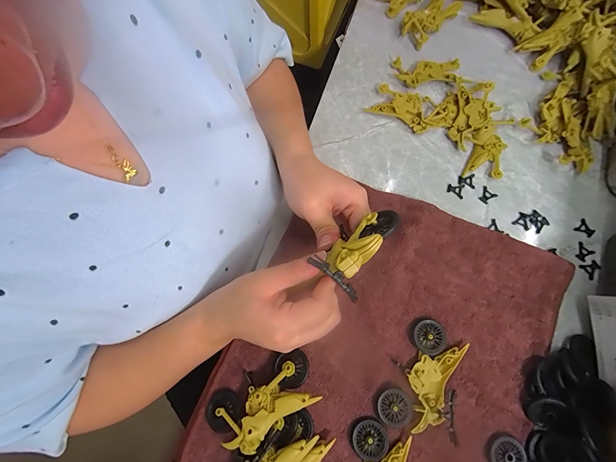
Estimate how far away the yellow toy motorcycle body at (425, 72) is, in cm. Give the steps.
Edge pixels: (390, 64), (459, 66)
Physical size ≈ 10.0 cm
Apparent size = sqrt((459 - 390)^2 + (66 - 64)^2) = 69 px
Focal length ≈ 280 px
Distance from the camera = focal length * physical size / apparent size = 280 * 10.0 / 69 = 40.6 cm
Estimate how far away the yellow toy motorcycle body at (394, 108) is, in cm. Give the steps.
Edge pixels: (373, 105), (427, 129)
Physical size ≈ 8.4 cm
Apparent size = sqrt((427 - 373)^2 + (129 - 105)^2) = 59 px
Distance from the camera = focal length * physical size / apparent size = 280 * 8.4 / 59 = 39.9 cm
